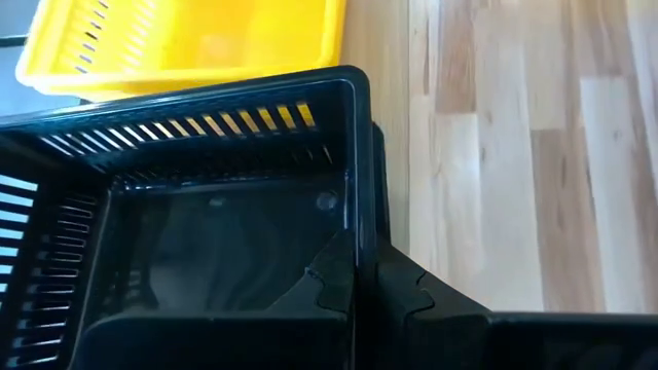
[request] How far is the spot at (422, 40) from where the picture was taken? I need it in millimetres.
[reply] 352 millimetres.
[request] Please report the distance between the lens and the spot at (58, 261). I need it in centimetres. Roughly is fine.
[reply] 20 centimetres.
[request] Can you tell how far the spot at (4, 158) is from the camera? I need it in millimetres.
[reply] 187 millimetres.
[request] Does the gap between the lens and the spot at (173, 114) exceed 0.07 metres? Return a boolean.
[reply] True
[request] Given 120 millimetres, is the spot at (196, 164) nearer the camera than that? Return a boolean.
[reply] False
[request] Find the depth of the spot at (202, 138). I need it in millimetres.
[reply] 172 millimetres.
